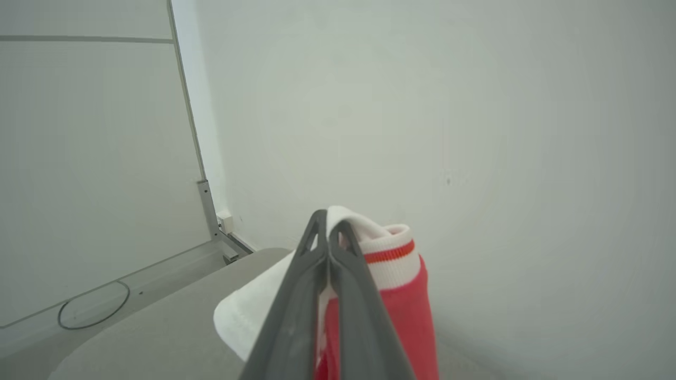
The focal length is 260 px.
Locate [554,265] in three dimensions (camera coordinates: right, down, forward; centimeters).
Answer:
(33.9, 8.8, 39.6)

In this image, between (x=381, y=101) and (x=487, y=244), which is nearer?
(x=487, y=244)

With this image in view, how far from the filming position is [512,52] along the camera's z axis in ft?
1.19

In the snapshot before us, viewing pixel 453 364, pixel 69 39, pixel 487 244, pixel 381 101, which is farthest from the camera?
pixel 69 39

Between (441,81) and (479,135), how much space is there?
0.377ft

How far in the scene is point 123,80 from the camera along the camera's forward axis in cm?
79.9

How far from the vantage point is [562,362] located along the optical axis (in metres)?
0.42

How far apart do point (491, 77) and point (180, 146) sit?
1.02m

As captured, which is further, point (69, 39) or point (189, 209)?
point (189, 209)

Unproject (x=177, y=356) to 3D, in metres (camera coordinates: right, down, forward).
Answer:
(-0.269, 0.244, 0.417)

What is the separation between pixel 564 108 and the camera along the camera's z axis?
0.34 meters

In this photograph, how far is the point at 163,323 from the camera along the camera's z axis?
0.49 metres

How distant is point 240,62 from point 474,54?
73.5 centimetres

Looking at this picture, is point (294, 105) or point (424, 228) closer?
point (424, 228)

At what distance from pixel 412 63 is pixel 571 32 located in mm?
226

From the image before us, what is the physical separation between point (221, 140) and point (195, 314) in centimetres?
81.3

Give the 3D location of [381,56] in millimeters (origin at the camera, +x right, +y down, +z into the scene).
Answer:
(83, -301, 501)

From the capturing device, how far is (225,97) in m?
0.97

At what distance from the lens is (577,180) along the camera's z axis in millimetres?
350

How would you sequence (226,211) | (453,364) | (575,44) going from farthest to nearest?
(226,211) > (453,364) > (575,44)

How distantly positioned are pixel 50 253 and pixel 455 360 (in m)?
1.18

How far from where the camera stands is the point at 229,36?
0.83m

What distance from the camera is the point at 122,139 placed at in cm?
84.4
